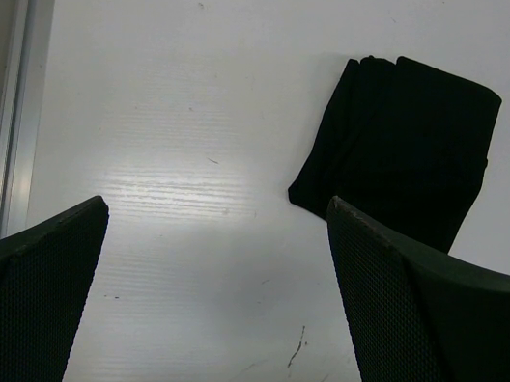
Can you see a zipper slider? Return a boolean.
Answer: False
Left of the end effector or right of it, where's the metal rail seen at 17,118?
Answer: Left
